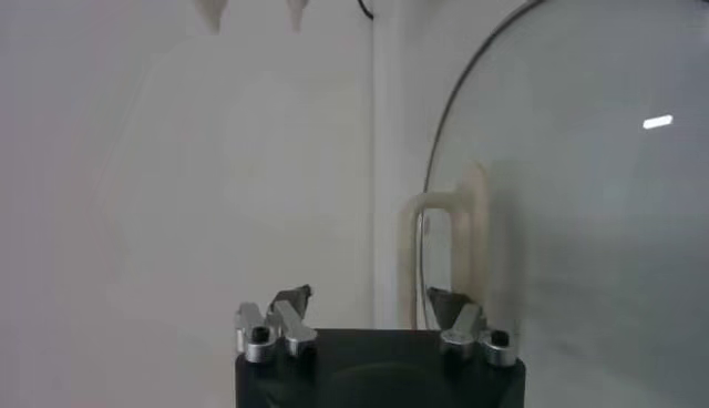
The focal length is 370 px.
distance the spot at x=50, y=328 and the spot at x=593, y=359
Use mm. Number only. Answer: 668
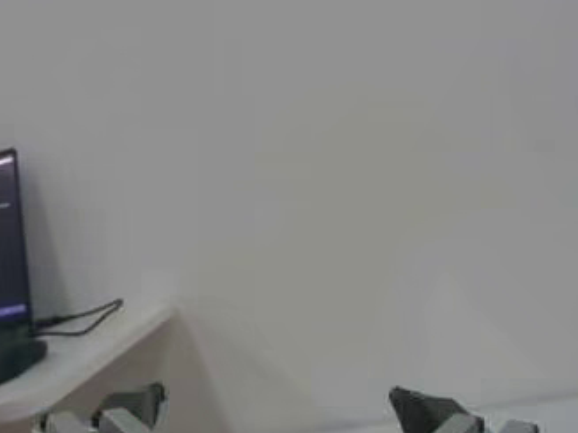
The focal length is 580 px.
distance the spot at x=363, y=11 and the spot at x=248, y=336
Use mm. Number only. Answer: 441
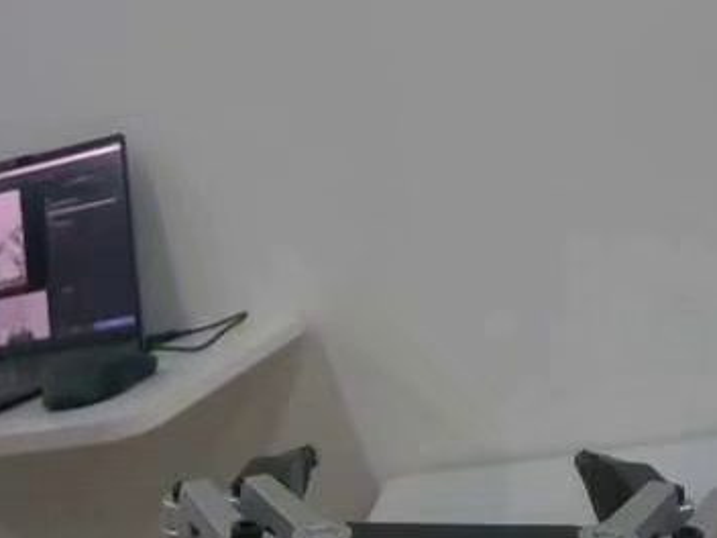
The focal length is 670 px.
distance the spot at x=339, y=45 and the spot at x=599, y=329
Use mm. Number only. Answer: 431
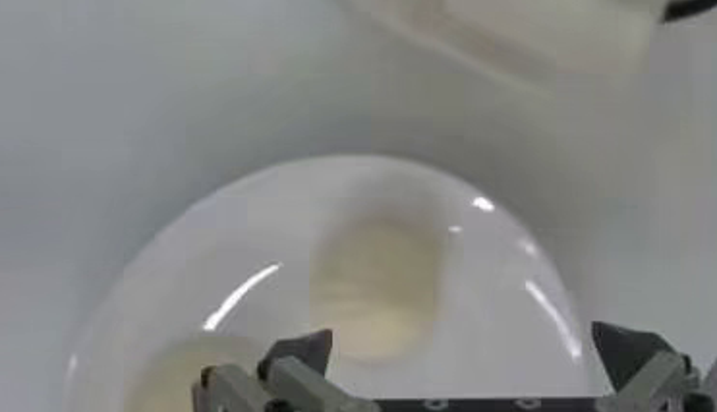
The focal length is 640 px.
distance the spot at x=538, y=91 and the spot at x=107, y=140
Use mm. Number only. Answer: 270
